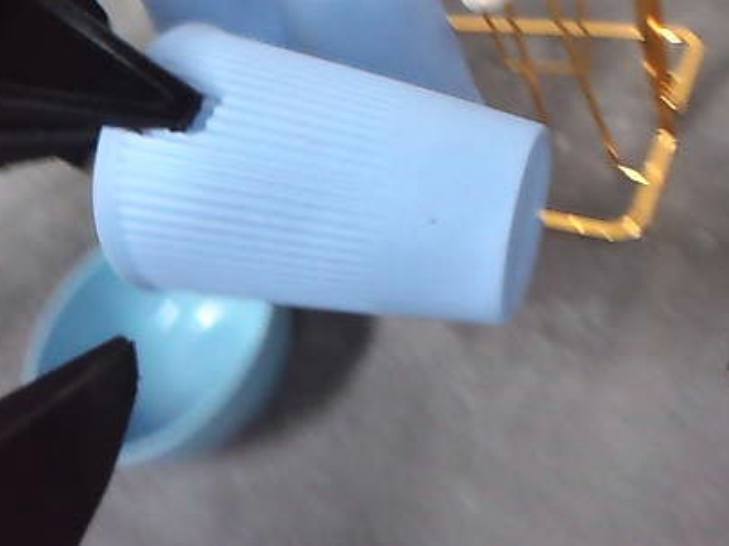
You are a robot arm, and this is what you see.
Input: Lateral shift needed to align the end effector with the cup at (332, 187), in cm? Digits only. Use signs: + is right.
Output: -2.7
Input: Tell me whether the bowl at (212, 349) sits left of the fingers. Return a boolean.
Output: true
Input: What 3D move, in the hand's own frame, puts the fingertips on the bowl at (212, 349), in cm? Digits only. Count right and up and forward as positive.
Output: -10.6, -15.2, 22.9
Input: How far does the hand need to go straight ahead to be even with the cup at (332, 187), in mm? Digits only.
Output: 90
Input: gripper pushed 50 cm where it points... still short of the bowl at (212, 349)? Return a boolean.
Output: false
